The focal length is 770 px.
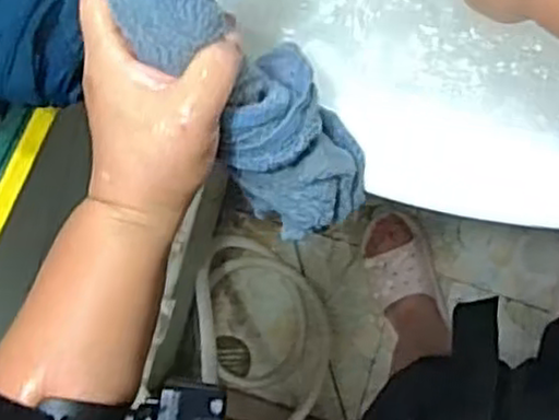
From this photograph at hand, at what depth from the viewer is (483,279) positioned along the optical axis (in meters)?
1.19

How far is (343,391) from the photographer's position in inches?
48.55

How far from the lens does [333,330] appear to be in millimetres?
1232

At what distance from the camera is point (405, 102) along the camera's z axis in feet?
1.53

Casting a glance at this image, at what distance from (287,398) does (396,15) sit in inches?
35.18

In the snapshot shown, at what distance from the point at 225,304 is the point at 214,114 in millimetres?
960

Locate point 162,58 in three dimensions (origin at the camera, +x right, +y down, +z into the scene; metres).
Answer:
(-0.052, -0.067, 0.338)

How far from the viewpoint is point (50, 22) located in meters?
0.40

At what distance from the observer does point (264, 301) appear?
49.68 inches

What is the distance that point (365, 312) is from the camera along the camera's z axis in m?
1.24

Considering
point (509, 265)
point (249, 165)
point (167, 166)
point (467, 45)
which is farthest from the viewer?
point (509, 265)

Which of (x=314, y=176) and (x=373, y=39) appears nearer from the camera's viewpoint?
(x=314, y=176)

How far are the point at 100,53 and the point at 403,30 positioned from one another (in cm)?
19.6

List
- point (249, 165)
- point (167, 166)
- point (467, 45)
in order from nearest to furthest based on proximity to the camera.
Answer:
point (167, 166) < point (249, 165) < point (467, 45)

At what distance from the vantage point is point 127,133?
1.142 feet

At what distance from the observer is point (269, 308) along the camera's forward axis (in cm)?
126.1

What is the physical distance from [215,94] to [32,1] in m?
0.12

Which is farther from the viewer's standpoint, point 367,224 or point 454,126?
point 367,224

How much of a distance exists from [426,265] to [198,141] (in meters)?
0.88

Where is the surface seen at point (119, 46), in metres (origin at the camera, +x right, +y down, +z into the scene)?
(-0.072, -0.074, 0.347)

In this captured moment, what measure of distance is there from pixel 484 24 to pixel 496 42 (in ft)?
0.04

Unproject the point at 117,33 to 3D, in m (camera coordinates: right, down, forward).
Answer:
(-0.073, -0.080, 0.345)

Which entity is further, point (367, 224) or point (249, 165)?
point (367, 224)
